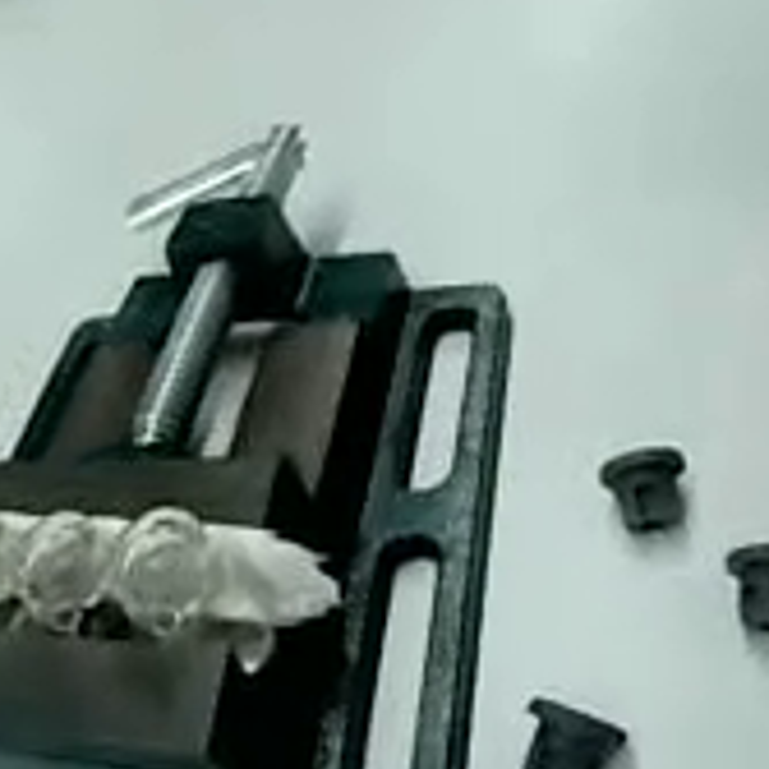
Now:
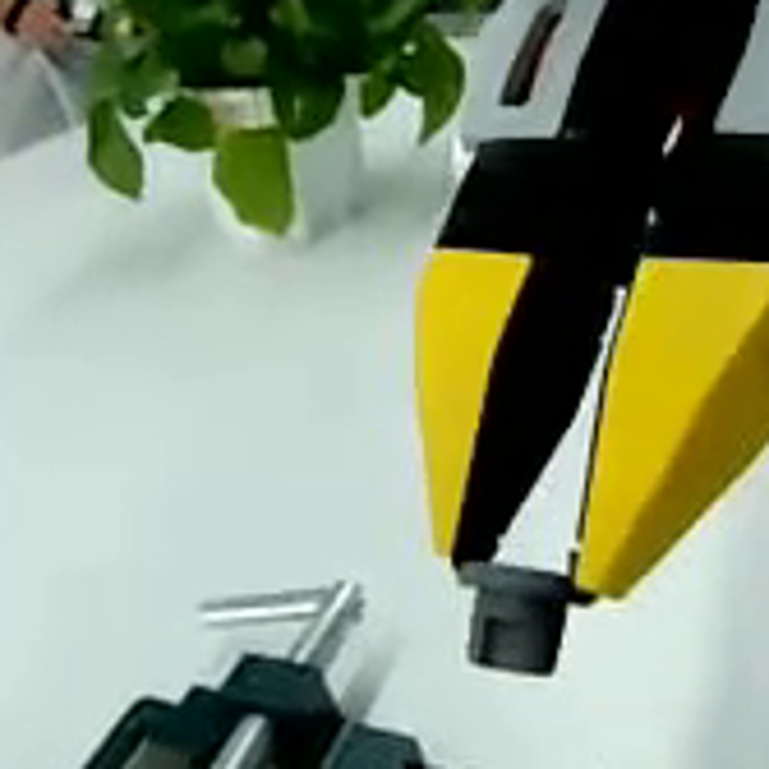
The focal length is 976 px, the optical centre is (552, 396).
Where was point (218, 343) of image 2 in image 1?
[94, 19]
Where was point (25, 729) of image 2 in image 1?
out of view
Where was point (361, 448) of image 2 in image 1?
[265, 55]
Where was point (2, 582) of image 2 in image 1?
out of view
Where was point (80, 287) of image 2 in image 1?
out of view
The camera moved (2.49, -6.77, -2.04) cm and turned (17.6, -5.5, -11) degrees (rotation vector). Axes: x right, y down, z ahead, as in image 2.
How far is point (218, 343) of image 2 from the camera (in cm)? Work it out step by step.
Match in image 1: (94, 19)
Lens distortion: too large to triangulate
Depth ≈ 60.8 cm
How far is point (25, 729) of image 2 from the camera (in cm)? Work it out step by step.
Match in image 1: out of view, so can't triangulate
Depth ≈ 30.6 cm
